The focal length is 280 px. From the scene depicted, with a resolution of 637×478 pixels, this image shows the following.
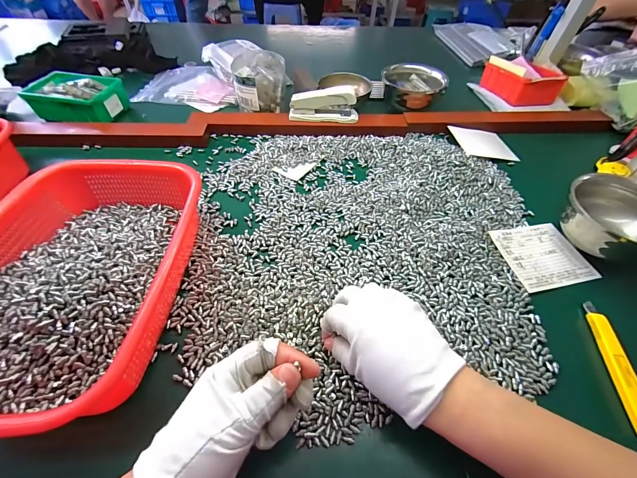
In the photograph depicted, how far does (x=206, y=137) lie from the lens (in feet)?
1.685

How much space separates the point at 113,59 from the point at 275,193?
1.979ft

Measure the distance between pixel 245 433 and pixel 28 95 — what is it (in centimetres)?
70.4

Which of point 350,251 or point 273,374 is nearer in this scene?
point 273,374

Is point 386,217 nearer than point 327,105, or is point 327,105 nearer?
point 386,217

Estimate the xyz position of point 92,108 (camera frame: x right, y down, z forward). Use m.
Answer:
(-0.410, -0.235, 0.514)

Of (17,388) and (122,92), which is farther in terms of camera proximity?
(122,92)

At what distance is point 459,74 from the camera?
31.01 inches

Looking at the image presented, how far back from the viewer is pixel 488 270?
348mm

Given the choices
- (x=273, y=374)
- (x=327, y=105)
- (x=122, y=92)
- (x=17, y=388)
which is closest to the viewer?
(x=273, y=374)

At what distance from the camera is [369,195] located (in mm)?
424

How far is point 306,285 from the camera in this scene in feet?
1.077

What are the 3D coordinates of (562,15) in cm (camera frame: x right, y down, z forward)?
(48.3, -44.3, 56.2)

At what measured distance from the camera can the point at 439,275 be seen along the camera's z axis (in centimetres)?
34.4

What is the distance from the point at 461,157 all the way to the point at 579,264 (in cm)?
21.6

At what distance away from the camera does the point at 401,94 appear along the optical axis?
1.822ft

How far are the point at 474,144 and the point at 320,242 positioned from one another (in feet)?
1.340

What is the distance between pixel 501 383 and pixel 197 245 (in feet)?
1.203

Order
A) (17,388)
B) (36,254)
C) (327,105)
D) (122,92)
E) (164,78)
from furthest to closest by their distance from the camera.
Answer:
1. (164,78)
2. (122,92)
3. (327,105)
4. (36,254)
5. (17,388)

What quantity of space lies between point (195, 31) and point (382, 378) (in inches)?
103.58

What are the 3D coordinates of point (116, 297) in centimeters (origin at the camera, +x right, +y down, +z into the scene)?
(-20.2, 5.8, 28.3)

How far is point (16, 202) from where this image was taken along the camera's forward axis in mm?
315

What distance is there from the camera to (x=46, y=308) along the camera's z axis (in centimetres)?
26.0
